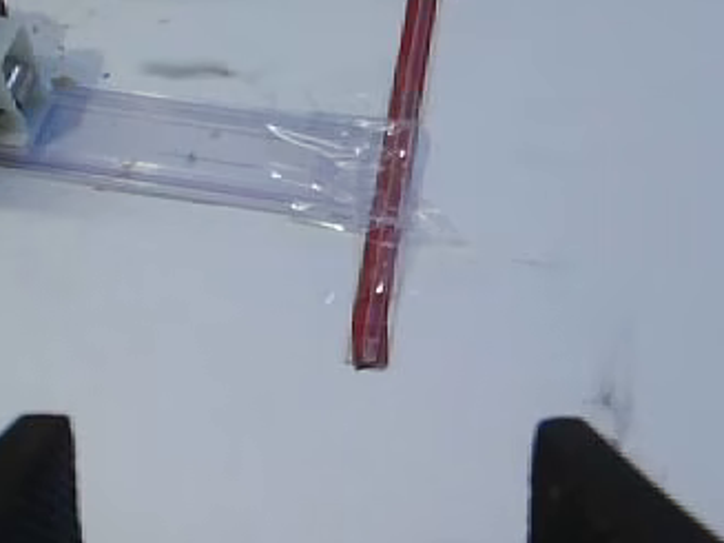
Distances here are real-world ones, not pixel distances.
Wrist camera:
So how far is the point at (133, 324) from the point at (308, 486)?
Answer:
roughly 2.8 in
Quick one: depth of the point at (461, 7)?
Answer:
15.1 in.
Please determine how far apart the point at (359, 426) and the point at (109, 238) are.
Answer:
The distance is about 3.8 in.
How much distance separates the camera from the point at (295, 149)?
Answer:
It's 13.8 in away.
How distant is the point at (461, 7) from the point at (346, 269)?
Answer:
roughly 4.5 in
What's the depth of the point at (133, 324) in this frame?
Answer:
I'd say 12.5 in.
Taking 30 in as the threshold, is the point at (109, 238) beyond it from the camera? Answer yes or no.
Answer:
no
